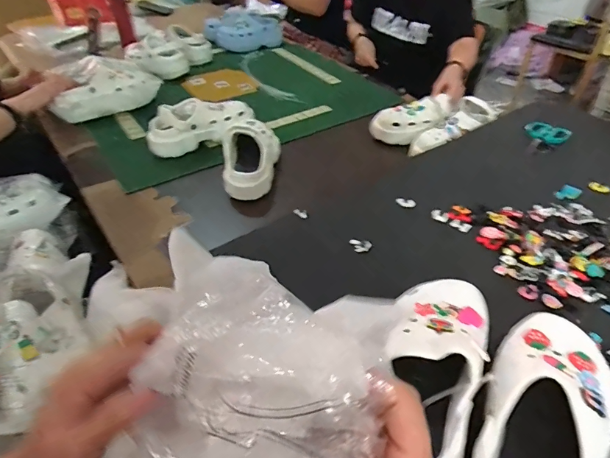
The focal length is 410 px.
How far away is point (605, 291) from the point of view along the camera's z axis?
0.558 meters

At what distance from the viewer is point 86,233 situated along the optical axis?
103.5 centimetres

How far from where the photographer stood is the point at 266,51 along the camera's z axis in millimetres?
1456

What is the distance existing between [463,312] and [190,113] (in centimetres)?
80.3

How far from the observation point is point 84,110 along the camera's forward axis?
3.537 feet

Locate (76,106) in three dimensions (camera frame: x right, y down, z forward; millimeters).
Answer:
(-572, -308, 1056)

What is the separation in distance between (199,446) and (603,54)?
113.11 inches

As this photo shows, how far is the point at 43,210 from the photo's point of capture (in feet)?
2.840

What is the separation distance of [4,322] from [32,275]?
0.454 feet

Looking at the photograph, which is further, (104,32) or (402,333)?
(104,32)

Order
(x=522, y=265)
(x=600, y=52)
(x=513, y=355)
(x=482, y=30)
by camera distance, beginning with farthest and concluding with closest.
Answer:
(x=600, y=52) > (x=482, y=30) > (x=522, y=265) > (x=513, y=355)

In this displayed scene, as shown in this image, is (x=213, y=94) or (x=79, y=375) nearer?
(x=79, y=375)

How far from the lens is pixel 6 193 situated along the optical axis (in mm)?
876

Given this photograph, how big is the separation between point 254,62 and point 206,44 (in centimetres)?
17.2

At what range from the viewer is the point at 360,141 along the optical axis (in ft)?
3.554

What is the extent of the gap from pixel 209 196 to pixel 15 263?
14.09 inches

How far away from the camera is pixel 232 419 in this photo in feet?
0.696

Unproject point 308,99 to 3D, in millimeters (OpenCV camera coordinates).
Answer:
(15, -438, 1396)

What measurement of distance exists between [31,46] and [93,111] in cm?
63.5

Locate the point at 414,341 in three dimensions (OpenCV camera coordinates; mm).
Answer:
(111, 113, 411)

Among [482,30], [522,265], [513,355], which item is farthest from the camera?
[482,30]

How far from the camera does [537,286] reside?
0.573 metres

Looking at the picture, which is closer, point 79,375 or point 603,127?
point 79,375
